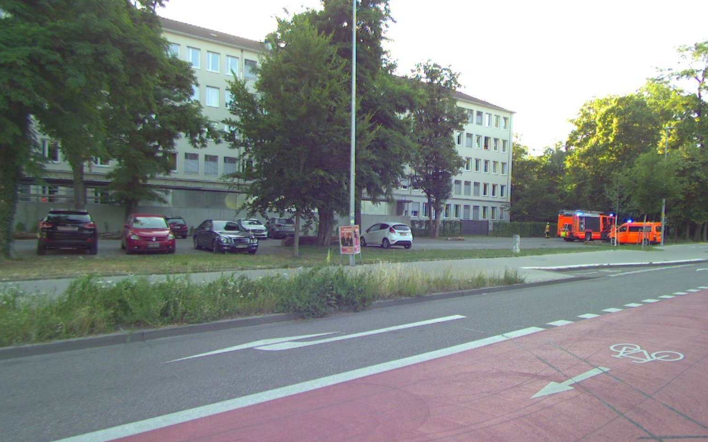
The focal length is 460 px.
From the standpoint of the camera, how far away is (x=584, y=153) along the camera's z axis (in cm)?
5883

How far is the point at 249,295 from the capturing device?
25.7ft

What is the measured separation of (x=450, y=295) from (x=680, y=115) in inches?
2067

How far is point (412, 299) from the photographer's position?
9546 millimetres

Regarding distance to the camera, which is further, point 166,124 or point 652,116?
point 652,116

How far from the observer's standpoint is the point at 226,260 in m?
15.2

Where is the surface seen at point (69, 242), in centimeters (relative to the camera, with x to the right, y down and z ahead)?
(-1011, 75, 1712)

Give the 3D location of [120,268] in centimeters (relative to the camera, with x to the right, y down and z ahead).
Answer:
(-568, 113, 1160)

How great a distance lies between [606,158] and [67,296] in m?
66.0

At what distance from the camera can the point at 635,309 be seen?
27.3 ft

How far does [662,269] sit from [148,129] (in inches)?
1130

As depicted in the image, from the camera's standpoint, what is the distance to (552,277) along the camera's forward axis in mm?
13134

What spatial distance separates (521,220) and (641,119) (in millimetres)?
18649

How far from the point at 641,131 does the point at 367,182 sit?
164ft

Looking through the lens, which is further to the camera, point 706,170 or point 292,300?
point 706,170

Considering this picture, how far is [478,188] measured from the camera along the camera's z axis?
63820 mm

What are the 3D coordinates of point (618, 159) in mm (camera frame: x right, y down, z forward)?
(33648, -7482, 56500)

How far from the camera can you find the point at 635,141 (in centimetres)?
5427

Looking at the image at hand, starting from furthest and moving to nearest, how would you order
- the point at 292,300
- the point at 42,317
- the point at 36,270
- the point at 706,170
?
1. the point at 706,170
2. the point at 36,270
3. the point at 292,300
4. the point at 42,317

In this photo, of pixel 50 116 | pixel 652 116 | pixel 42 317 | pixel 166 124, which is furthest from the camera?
pixel 652 116

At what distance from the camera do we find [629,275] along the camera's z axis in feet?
48.3

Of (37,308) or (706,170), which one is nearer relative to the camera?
(37,308)

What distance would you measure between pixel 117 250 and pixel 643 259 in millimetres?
23311
